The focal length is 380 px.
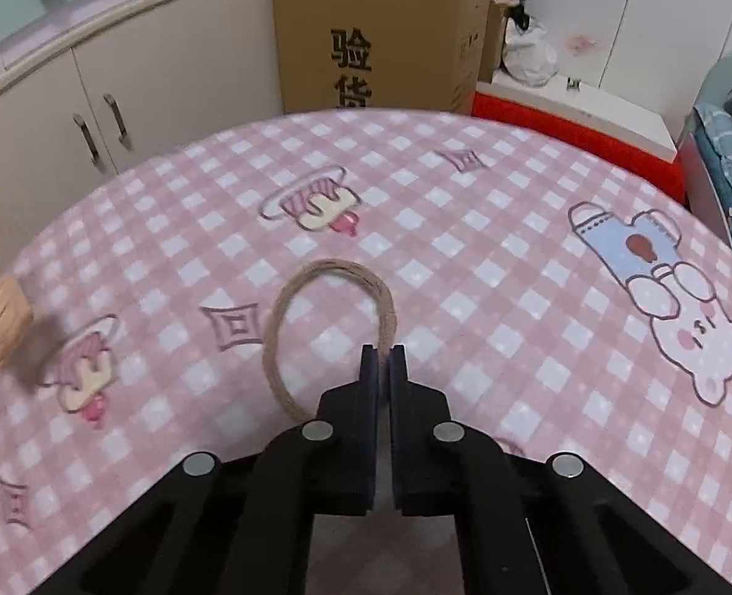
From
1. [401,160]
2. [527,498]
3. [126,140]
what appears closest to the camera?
[527,498]

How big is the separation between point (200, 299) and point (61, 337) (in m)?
0.081

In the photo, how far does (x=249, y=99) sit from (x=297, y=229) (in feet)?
2.685

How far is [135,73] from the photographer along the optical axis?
514 mm

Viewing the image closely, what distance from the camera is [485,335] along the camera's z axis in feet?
0.481

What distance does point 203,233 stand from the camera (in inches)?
7.10

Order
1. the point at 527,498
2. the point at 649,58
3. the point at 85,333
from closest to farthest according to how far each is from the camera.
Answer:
the point at 527,498 → the point at 85,333 → the point at 649,58

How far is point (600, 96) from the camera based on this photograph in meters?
0.978

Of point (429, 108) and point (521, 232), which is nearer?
point (521, 232)

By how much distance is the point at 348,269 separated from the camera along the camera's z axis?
16.5 cm

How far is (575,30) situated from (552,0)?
134 millimetres

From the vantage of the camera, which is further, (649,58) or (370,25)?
(649,58)

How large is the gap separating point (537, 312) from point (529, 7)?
1344 mm

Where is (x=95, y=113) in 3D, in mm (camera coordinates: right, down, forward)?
(-482, -305, 485)

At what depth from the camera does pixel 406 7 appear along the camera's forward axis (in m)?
0.583

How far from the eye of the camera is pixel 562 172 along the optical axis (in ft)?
0.685

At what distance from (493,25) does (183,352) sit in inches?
44.37

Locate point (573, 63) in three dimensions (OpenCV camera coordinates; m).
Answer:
(0.731, -0.812, 1.011)

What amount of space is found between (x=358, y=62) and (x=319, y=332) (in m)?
0.782

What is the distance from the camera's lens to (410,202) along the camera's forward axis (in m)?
0.190

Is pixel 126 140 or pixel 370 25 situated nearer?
pixel 126 140

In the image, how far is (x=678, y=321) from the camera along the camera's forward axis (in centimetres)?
14.4

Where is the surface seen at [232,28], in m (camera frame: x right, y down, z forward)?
(-0.304, -0.578, 0.647)
